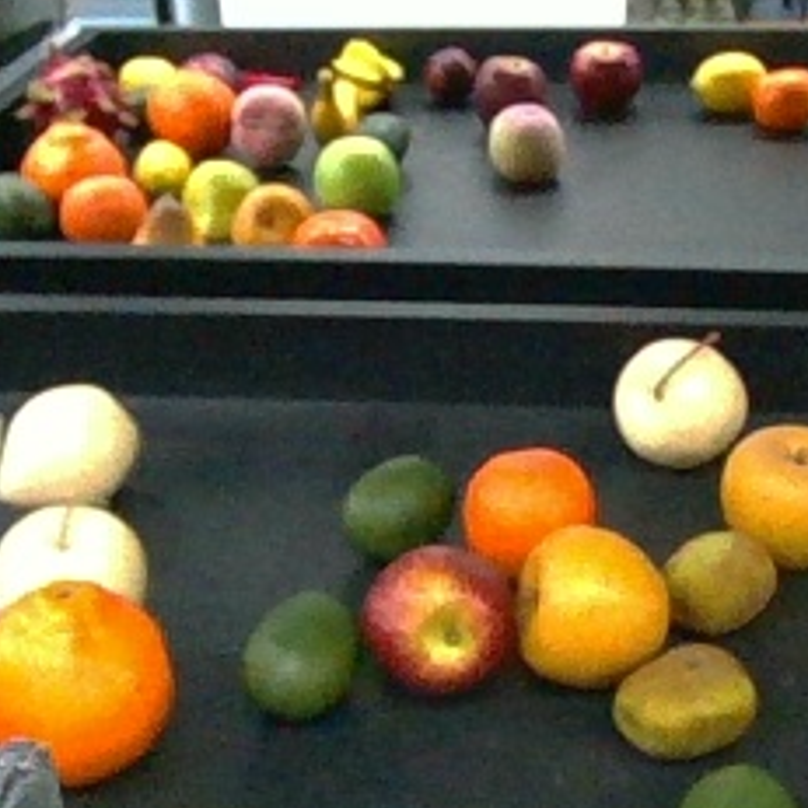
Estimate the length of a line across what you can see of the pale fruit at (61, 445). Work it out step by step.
True span ≈ 8.5 cm
Edges: (1, 445), (138, 445)
Span in pixels = 138 - 1 = 137 px
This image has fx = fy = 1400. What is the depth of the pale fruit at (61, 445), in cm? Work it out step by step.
Depth = focal length * true span / span in pixels = 1400 * 8.5 / 137 = 86.9 cm
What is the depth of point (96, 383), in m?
1.062
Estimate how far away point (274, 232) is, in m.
1.374
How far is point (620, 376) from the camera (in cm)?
103.2
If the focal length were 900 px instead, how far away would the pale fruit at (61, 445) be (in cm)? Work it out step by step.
Depth = focal length * true span / span in pixels = 900 * 8.5 / 137 = 55.8 cm
